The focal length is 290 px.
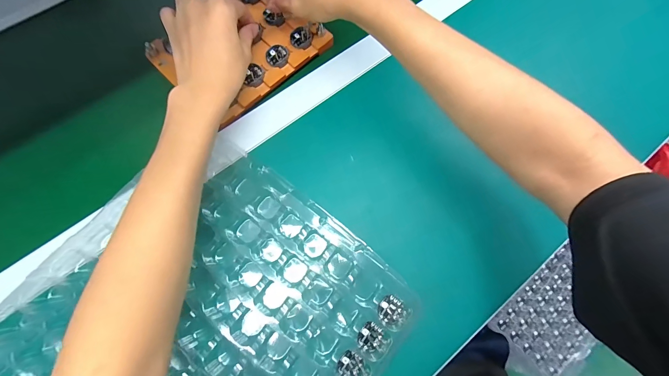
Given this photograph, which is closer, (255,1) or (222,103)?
(222,103)

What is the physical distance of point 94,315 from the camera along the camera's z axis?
0.603 feet

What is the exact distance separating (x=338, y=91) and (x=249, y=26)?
5.00 inches

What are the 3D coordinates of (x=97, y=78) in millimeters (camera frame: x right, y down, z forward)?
(-668, -310, 827)

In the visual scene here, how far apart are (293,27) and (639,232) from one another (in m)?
0.394

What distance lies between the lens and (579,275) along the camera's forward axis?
8.72 inches

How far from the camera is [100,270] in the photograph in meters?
0.200

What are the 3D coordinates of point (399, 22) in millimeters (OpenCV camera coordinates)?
(58, -148, 261)

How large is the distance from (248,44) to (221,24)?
0.048 metres

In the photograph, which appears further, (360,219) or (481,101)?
(360,219)

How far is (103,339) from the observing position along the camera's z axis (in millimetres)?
178

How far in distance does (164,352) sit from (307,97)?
11.58 inches

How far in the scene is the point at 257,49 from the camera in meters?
0.369

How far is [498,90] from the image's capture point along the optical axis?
23.3 cm

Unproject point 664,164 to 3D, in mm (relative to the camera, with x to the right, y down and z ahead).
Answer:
(809, -58, 720)

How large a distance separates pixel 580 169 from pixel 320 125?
262 mm

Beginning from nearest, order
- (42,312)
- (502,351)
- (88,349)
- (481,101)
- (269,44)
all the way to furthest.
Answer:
(88,349), (481,101), (42,312), (269,44), (502,351)

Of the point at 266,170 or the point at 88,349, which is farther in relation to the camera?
the point at 266,170

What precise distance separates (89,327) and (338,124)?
303 mm

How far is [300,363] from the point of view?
27.7 cm

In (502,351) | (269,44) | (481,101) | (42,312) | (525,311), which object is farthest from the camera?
(525,311)

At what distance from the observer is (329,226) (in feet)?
1.020

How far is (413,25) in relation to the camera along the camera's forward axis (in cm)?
25.6
